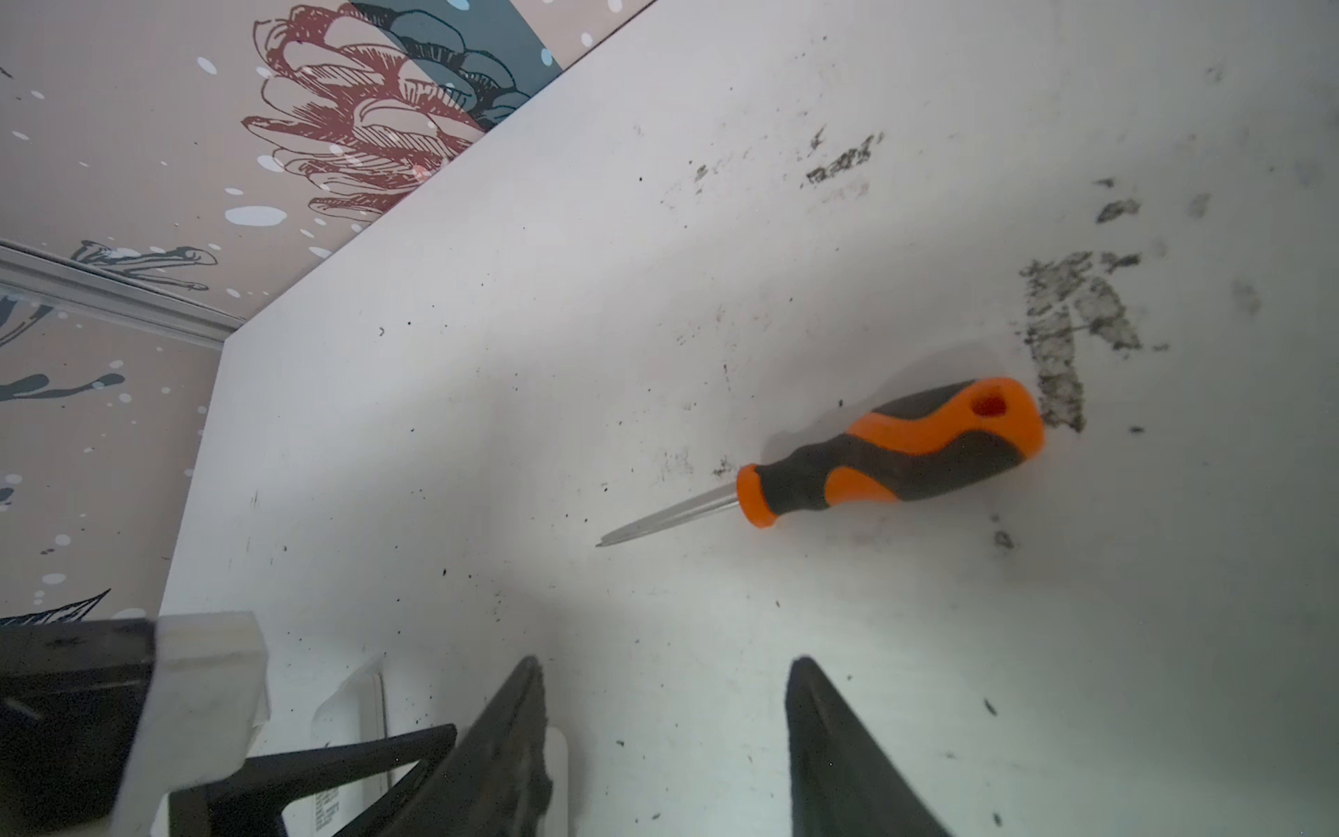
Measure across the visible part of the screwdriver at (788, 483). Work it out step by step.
True span ≈ 15.1 cm
Edge pixels: (604, 536), (1038, 412)
Apparent span = √((1038 - 604)² + (536 - 412)²) = 451 px
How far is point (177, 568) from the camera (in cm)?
52.3
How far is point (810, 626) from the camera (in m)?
0.146
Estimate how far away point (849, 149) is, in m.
0.172
